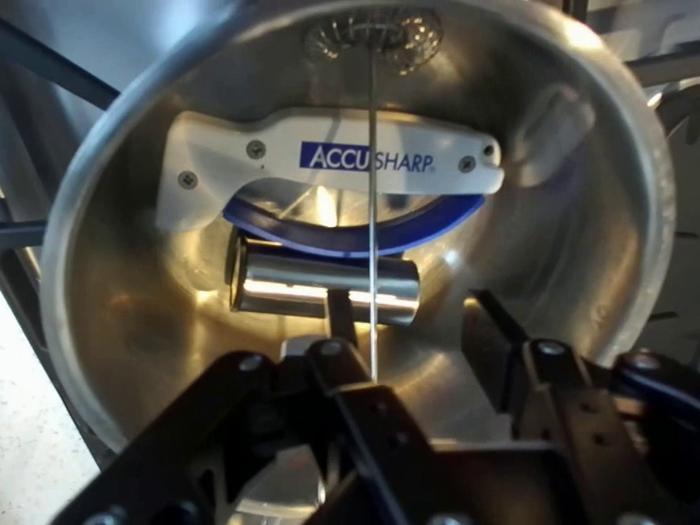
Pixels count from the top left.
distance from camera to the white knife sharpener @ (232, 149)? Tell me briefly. 20.0 cm or so.
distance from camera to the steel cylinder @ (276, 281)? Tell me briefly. 22.0 cm or so.
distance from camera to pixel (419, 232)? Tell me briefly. 23.2 cm or so.
